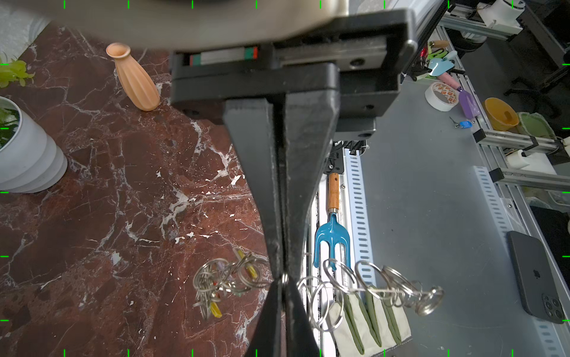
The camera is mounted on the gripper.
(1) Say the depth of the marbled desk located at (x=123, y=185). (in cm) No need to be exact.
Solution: Approx. 40 centimeters.
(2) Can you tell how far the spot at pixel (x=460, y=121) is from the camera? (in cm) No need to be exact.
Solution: Approx. 61 centimeters.
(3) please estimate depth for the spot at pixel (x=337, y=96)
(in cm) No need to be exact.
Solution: Approx. 8 centimeters.
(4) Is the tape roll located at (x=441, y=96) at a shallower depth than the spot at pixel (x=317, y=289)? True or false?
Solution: False.
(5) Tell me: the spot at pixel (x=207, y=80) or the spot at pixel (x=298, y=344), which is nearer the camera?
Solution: The spot at pixel (x=298, y=344).
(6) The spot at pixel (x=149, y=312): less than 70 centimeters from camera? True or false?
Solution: True.
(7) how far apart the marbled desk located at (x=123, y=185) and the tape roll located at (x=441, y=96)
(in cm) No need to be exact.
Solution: Approx. 87 centimeters.
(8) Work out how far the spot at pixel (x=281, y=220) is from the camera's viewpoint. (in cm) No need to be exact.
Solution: Approx. 9 centimeters.
